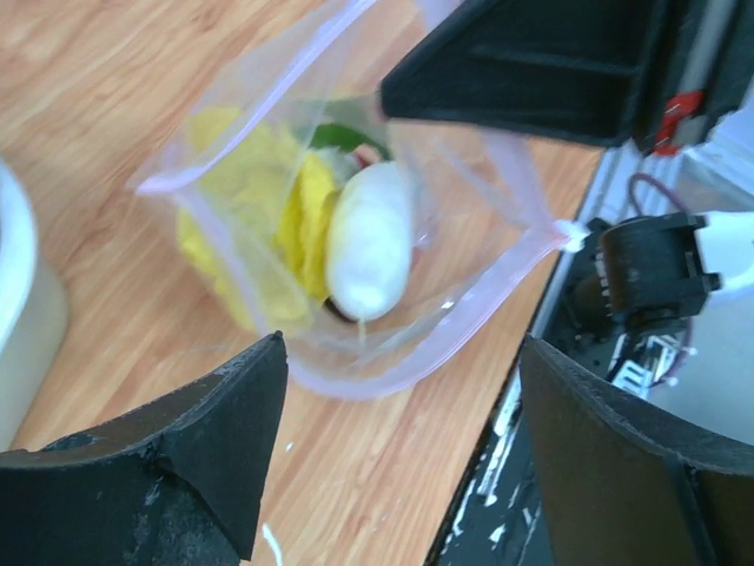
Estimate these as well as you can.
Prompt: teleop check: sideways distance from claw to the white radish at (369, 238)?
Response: Left: 2.2 centimeters.

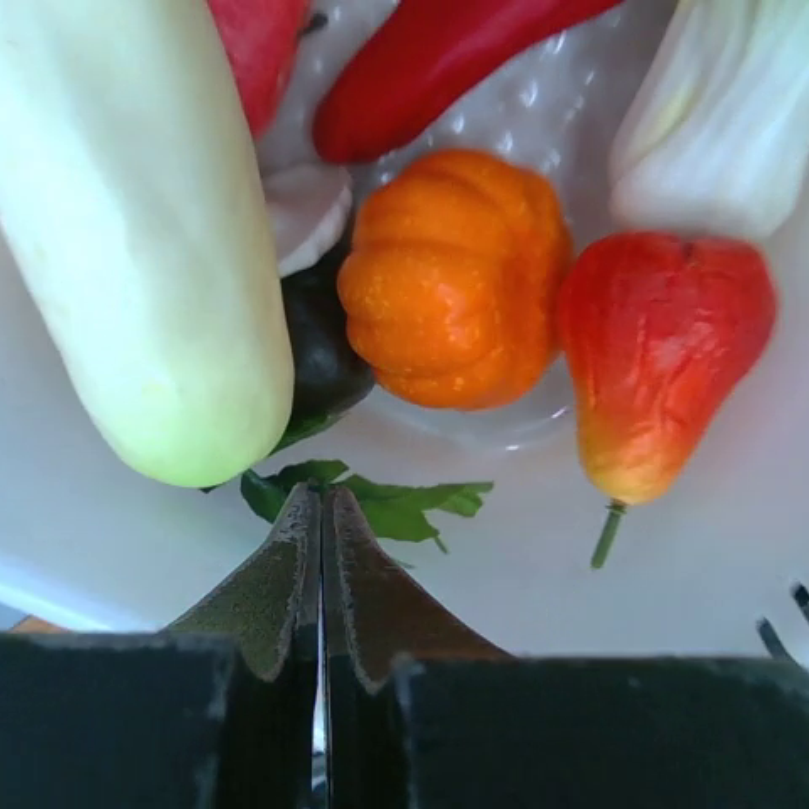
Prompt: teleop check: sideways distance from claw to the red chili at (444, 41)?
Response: Right: 3.5 centimeters.

